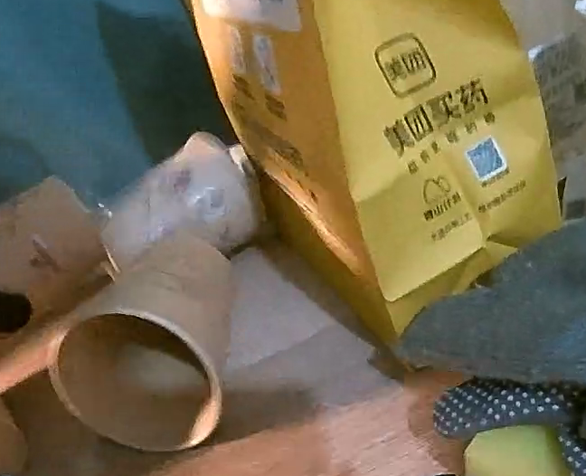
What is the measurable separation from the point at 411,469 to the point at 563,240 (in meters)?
0.104

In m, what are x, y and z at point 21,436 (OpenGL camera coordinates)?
(-0.134, -0.096, -0.241)

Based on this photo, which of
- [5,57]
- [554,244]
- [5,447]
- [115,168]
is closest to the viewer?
[554,244]

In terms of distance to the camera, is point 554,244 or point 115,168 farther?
point 115,168

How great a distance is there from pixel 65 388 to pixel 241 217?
0.472ft

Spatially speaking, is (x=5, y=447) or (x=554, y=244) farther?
(x=5, y=447)

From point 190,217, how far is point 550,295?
19.6 centimetres

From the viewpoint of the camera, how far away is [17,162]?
32.1cm

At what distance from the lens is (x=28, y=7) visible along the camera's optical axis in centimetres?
29.1

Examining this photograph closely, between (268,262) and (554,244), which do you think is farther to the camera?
(268,262)

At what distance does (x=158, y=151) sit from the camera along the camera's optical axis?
356mm

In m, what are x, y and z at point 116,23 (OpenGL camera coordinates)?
(-0.105, 0.138, -0.320)

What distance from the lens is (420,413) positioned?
0.694 ft

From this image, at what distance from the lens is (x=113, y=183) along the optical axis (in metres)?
0.348

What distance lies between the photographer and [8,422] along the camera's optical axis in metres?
0.232

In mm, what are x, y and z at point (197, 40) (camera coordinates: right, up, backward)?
(-58, 130, -346)

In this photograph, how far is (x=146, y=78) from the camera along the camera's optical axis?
1.116 feet

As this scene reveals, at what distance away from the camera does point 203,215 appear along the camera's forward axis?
1.016ft

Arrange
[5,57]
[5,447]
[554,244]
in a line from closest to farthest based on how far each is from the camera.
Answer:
[554,244] < [5,447] < [5,57]

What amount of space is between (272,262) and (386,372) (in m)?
0.119

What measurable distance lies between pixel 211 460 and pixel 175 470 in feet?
0.055

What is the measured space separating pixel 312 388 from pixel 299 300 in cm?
6.5

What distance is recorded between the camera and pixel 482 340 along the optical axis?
181 millimetres
